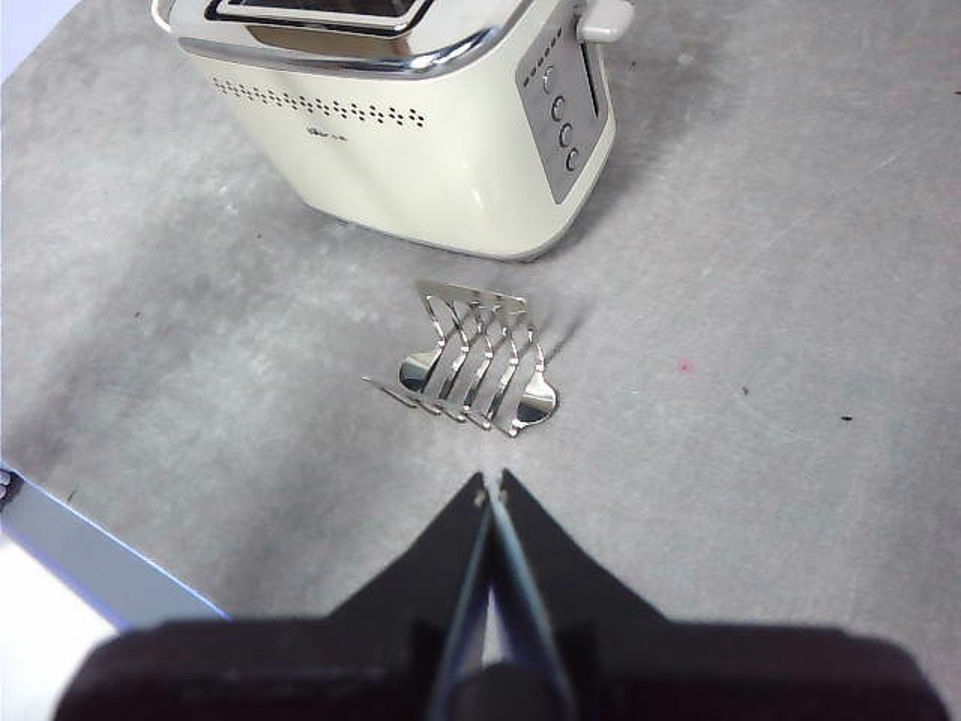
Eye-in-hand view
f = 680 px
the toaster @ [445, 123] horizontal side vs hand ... left
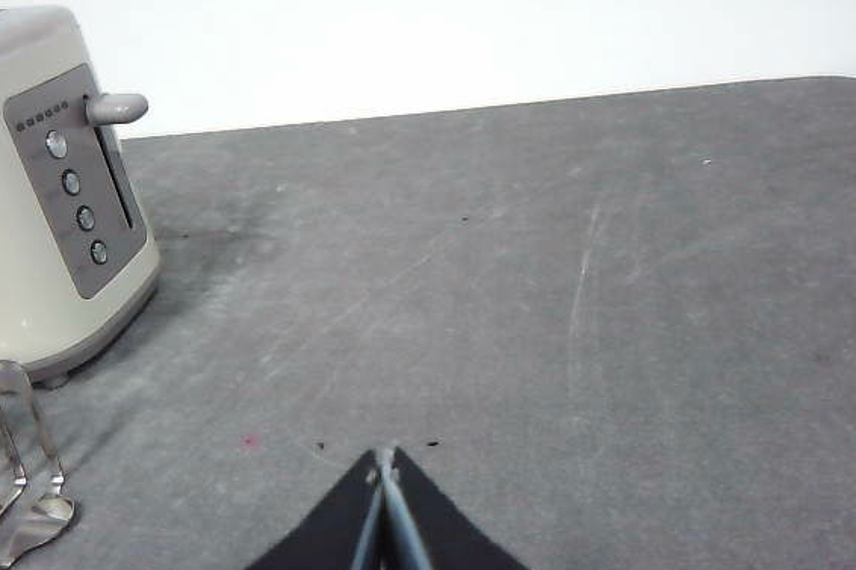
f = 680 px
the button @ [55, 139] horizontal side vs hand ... left
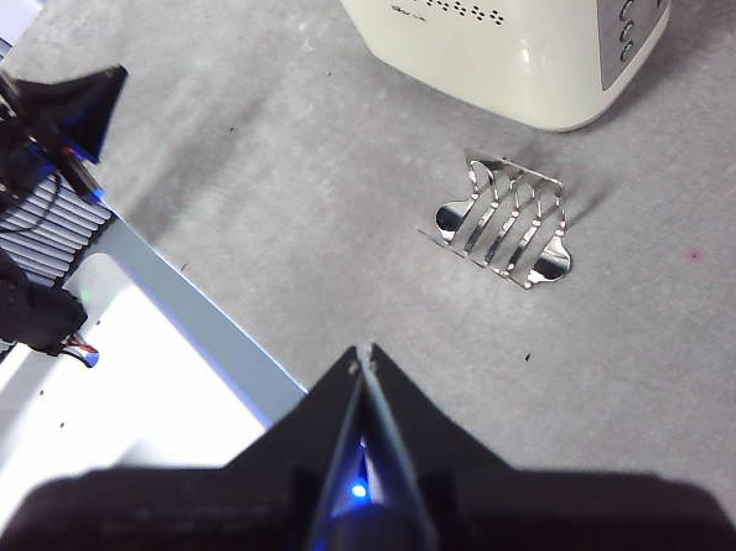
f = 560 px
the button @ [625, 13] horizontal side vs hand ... right
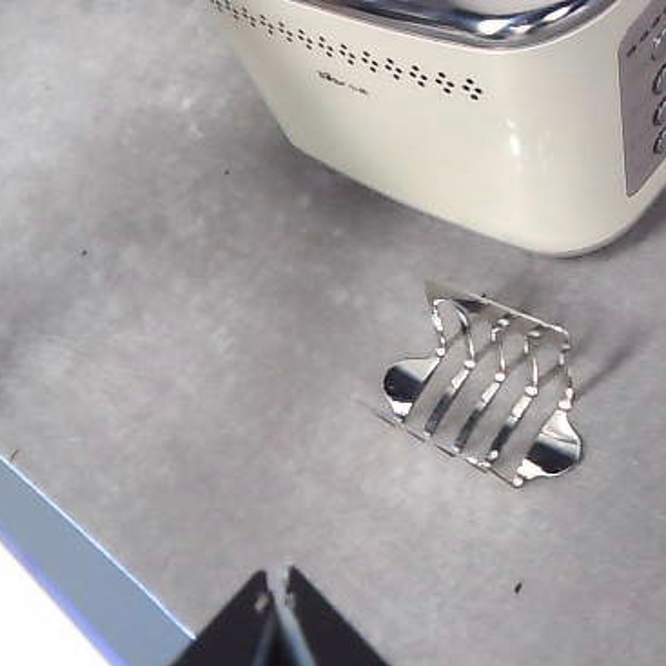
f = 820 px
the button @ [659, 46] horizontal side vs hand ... right
